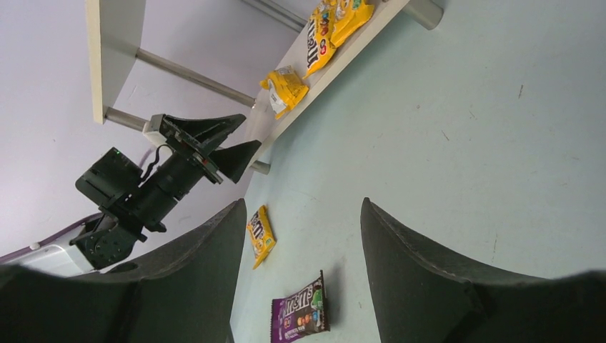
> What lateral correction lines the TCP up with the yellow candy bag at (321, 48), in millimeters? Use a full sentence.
The left-right offset of the yellow candy bag at (321, 48) with respect to the end effector is 22 millimeters to the right.
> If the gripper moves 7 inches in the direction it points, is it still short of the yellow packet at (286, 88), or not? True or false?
True.
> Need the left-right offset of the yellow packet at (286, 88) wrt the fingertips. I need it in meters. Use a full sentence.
Seen from the wrist camera, the yellow packet at (286, 88) is offset from the fingertips by 0.025 meters to the left.
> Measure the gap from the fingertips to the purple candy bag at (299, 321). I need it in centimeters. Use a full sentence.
The purple candy bag at (299, 321) is located 26.4 centimeters from the end effector's fingertips.
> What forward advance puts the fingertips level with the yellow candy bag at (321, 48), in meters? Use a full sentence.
To be level with the yellow candy bag at (321, 48), the gripper must still advance 0.293 meters.
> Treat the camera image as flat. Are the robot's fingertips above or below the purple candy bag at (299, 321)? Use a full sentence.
The robot's fingertips appear above the purple candy bag at (299, 321) in the camera image.
